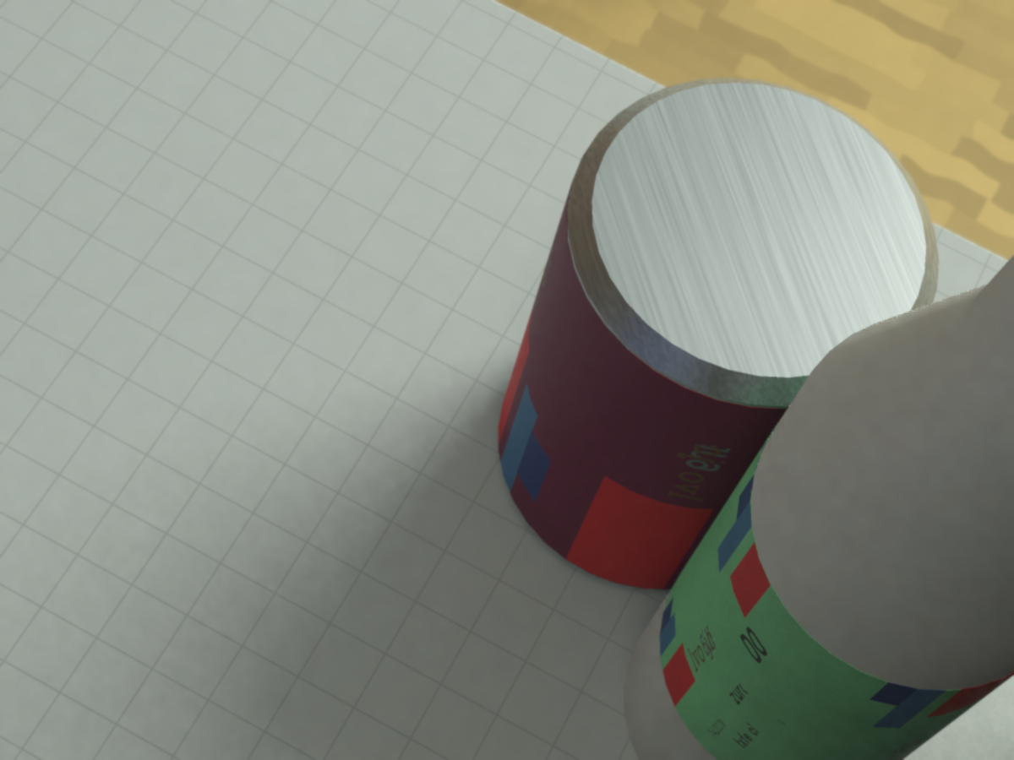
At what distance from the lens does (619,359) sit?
0.341 m

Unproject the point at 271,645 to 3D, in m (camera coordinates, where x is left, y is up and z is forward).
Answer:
(0.054, -0.061, 0.411)

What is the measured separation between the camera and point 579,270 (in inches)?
13.43

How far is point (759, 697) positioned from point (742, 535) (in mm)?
36

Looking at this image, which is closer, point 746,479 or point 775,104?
point 746,479

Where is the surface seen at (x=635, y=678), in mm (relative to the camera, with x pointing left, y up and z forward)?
(-29, -67, 405)

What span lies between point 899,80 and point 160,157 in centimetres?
92.6

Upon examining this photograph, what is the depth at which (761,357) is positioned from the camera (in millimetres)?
334

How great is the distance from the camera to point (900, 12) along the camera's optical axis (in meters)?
1.325

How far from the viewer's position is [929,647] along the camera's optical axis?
11.28 inches

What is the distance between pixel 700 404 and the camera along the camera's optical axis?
33.8cm

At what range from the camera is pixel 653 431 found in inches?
13.93

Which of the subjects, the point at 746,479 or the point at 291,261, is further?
the point at 291,261

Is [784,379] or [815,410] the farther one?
[784,379]

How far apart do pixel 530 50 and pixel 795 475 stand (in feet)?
0.765

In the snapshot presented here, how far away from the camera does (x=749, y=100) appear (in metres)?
0.360

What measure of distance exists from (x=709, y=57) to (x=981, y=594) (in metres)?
1.043
